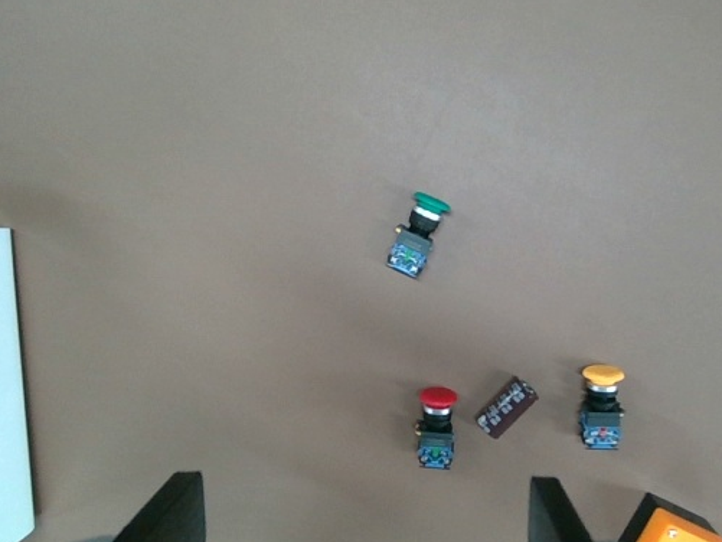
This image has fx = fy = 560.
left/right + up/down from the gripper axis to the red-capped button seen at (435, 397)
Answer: The sideways and vertical offset from the gripper's axis to the red-capped button seen at (435, 397) is 4.2 cm to the right and 9.6 cm down.
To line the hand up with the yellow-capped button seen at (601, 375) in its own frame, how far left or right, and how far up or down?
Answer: Aligning the claw with the yellow-capped button seen at (601, 375) in the end effector's frame takes 20.2 cm to the right and 6.9 cm down.
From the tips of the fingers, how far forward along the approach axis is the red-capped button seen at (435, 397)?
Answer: The red-capped button seen at (435, 397) is 38.8 cm ahead.
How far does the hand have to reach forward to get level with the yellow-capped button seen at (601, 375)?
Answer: That'd be 36.9 cm.
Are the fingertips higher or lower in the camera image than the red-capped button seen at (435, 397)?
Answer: In the camera image, the fingertips appear lower than the red-capped button seen at (435, 397).
